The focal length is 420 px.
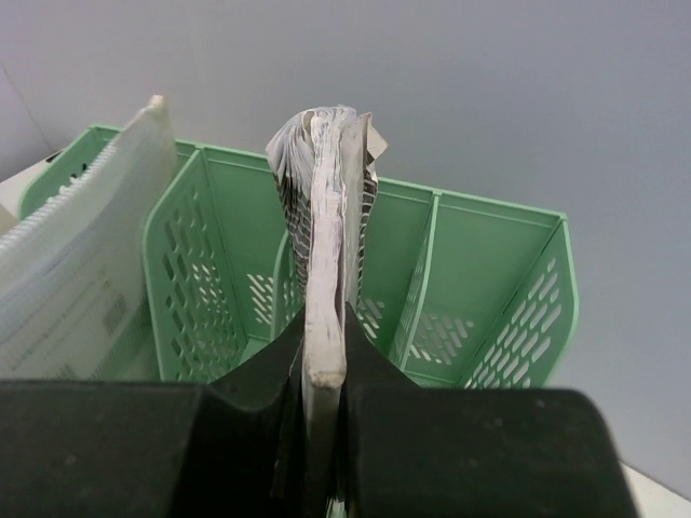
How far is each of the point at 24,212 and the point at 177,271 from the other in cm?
9.2

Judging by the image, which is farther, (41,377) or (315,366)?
(41,377)

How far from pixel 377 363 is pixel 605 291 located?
0.294 meters

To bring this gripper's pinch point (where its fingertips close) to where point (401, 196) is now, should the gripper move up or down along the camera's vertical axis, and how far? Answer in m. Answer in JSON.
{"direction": "up", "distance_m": 0.060}

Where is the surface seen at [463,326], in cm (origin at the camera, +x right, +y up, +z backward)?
(10.3, -5.4, -37.1)

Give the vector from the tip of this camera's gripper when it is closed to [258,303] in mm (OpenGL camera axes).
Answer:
(-78, -21, -261)

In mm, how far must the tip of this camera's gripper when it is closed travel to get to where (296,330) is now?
38

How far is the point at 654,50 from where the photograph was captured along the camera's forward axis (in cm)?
20.8

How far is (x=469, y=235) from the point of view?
28.4cm

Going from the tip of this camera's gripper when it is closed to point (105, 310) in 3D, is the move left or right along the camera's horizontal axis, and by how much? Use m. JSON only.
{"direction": "left", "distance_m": 0.123}

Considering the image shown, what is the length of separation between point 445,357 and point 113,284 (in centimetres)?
30.9

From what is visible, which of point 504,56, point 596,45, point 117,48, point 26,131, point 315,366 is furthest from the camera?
point 26,131

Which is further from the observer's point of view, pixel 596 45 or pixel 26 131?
pixel 26 131

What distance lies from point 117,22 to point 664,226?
1.638ft

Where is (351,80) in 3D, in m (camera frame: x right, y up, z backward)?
(0.004, 0.138, -0.314)

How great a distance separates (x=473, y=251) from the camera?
294 millimetres

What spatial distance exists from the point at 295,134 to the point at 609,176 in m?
0.209

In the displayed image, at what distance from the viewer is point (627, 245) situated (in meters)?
0.282

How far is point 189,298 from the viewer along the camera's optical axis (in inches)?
12.19

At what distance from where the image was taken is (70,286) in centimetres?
19.1

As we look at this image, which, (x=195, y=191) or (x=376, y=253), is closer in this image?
(x=195, y=191)

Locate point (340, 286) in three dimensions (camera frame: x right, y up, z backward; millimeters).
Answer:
(-1, -5, -107)

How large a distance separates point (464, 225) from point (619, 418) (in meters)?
0.255

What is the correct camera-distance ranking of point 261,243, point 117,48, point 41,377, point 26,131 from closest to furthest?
point 41,377 < point 261,243 < point 117,48 < point 26,131

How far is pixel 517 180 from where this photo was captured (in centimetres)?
29.4

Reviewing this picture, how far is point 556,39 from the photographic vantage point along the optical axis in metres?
0.227

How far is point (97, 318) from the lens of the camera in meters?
0.220
